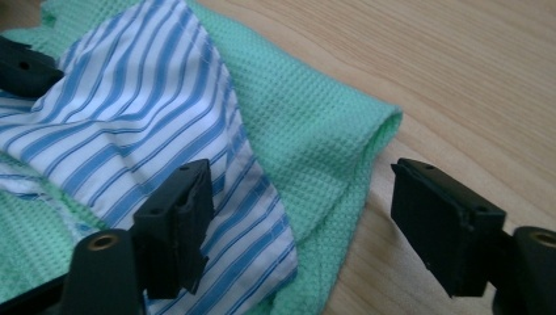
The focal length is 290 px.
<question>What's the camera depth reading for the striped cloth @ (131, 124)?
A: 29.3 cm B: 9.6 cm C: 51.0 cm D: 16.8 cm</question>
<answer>B: 9.6 cm</answer>
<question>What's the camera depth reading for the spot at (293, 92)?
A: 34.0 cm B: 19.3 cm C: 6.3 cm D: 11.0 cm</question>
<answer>D: 11.0 cm</answer>
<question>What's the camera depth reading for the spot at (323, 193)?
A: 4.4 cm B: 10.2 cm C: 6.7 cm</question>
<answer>B: 10.2 cm</answer>
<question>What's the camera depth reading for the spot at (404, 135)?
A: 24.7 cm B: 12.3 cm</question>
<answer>B: 12.3 cm</answer>
